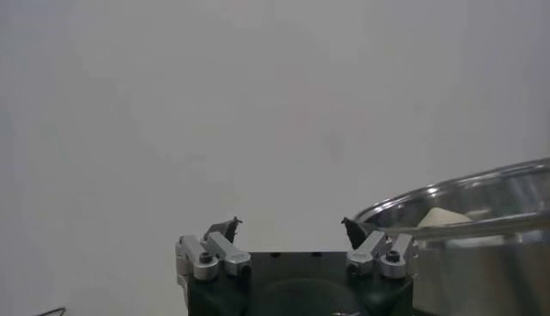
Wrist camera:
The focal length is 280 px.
pixel 532,156 camera distance (cm) = 73.7
camera range to pixel 52,230 (cm) = 53.6
depth of pixel 333,85 (cm) = 67.8
